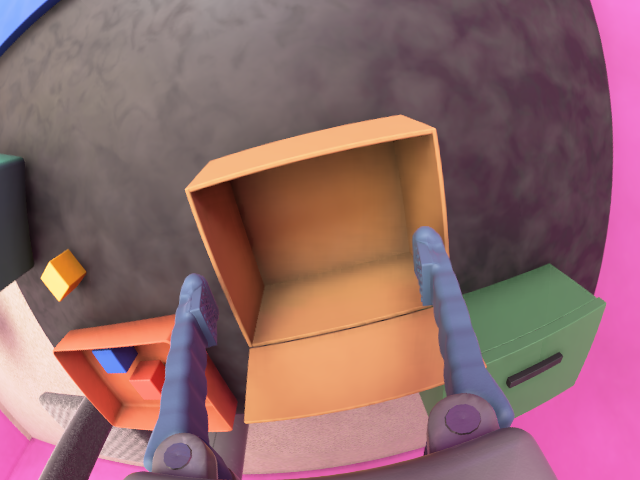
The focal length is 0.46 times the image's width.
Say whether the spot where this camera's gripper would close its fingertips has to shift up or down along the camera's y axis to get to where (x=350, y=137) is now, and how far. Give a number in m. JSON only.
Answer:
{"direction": "up", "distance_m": 0.081}

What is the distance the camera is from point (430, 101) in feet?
0.745

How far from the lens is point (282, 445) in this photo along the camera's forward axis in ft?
5.304

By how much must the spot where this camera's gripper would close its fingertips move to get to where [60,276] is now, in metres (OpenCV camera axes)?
(-0.275, 0.019, 0.054)

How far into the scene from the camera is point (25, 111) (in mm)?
193

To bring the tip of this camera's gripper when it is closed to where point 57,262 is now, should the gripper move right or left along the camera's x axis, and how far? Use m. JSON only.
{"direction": "left", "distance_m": 0.284}

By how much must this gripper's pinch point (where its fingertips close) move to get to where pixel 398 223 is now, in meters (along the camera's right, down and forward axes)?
(0.078, -0.035, 0.087)

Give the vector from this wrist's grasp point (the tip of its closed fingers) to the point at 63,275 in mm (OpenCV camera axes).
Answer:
(-274, 18, 58)

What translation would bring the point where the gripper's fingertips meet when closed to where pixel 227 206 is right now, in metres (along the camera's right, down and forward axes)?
(-0.067, -0.047, 0.047)

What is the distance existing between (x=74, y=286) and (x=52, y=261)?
44mm

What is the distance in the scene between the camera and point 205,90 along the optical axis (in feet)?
0.704

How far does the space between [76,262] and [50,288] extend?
0.153 ft

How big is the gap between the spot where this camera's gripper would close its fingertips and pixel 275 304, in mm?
83

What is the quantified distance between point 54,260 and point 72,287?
39 millimetres

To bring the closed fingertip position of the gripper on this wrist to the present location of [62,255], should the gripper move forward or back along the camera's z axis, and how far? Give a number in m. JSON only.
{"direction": "forward", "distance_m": 0.068}

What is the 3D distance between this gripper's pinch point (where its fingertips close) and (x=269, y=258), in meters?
0.102

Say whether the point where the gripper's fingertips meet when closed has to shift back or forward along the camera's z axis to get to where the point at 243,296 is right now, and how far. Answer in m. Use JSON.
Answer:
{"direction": "forward", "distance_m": 0.035}

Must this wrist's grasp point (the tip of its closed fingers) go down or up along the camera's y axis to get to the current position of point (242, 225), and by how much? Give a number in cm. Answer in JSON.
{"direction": "up", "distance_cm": 3.3}

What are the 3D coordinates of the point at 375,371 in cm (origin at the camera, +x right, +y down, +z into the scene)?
(3.4, 8.0, 16.4)

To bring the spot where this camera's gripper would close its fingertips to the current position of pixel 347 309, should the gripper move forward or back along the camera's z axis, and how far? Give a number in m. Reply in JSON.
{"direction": "forward", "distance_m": 0.039}
